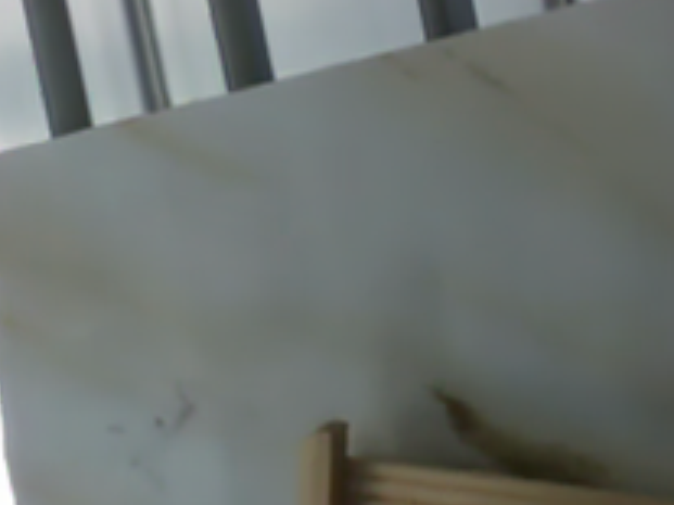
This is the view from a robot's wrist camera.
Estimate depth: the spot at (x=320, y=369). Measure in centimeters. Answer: 27.7 centimeters.
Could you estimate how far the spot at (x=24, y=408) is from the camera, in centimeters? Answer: 30.0 centimeters.
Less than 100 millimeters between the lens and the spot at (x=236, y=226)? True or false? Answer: False.
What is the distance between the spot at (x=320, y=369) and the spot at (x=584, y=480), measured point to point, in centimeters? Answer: 5.1 centimeters.
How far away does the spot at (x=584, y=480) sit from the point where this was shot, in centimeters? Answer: 26.3 centimeters.
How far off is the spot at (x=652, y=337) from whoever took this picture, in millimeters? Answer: 256 millimeters.
